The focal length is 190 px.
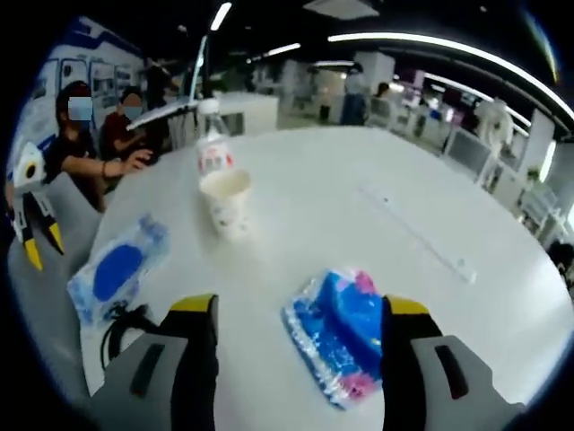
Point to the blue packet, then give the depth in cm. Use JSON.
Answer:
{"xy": [336, 330], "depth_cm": 15.6}

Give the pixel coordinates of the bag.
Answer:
(115, 269)

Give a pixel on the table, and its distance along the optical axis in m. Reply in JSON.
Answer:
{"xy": [430, 206], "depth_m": 0.353}

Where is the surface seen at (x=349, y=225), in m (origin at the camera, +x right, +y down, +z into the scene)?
(0.082, 0.017, 0.293)

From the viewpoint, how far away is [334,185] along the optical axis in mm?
386

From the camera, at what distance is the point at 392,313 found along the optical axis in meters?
0.077

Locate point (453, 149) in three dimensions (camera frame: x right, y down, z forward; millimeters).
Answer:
(1387, -582, 1193)

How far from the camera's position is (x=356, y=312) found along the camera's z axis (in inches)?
6.26

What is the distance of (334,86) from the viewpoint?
145.22 inches

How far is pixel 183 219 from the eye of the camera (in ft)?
0.918

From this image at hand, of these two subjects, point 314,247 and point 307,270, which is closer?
point 307,270

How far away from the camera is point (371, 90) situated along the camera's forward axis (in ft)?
8.723

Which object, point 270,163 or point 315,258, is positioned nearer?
point 315,258

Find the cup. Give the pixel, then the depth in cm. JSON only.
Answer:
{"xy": [224, 203], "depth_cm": 20.5}

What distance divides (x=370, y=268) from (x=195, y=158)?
512 millimetres

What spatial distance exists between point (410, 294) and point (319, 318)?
0.125 meters

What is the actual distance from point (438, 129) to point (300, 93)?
10.865 feet

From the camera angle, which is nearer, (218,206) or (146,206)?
(218,206)

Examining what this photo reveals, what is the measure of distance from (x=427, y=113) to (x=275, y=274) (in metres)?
3.993

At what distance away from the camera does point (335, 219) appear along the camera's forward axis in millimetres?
303

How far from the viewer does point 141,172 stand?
412mm
